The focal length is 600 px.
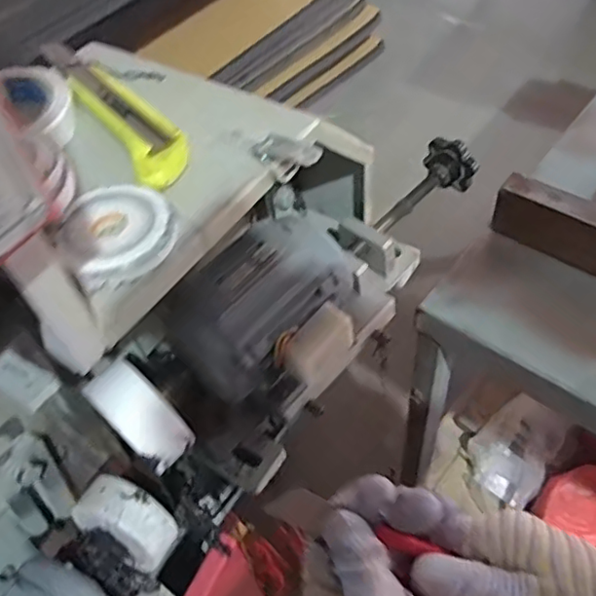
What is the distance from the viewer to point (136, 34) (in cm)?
88.5

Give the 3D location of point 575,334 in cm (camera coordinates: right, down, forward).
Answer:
(33.7, 4.4, 72.5)

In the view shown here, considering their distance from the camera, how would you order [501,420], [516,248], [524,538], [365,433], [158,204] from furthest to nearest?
[365,433], [501,420], [516,248], [158,204], [524,538]

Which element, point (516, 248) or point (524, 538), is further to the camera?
point (516, 248)

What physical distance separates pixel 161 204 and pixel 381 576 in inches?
8.99

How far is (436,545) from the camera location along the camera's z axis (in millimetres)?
305

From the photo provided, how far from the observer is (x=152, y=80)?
45.6cm

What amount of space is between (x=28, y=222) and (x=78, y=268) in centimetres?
12.2

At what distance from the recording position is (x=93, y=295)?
32.4 cm

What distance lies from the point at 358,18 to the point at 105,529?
834 mm

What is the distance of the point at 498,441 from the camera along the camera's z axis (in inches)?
51.72

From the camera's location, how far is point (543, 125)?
2.598 meters

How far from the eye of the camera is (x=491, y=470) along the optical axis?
4.258 ft

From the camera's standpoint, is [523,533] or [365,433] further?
[365,433]

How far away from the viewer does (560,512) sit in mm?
1156

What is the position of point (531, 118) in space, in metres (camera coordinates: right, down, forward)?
(1.019, -0.785, 2.603)

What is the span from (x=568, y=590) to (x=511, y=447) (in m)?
1.108

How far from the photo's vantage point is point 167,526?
0.425 m

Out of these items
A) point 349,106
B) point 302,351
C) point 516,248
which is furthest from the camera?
point 349,106

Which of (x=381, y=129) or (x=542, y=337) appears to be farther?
(x=381, y=129)

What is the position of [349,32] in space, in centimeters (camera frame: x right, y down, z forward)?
(8.1, -42.3, 94.9)

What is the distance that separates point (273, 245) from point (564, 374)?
0.444m

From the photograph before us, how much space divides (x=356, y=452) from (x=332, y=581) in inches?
55.74
